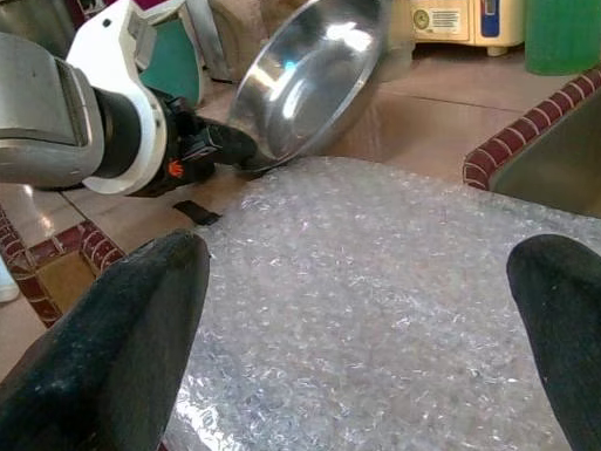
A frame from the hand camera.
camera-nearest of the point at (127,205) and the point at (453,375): the point at (453,375)
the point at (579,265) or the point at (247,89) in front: the point at (579,265)
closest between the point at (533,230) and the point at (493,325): the point at (493,325)
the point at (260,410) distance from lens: 16.2cm
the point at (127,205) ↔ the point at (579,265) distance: 34.0cm
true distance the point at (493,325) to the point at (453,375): 2.7cm
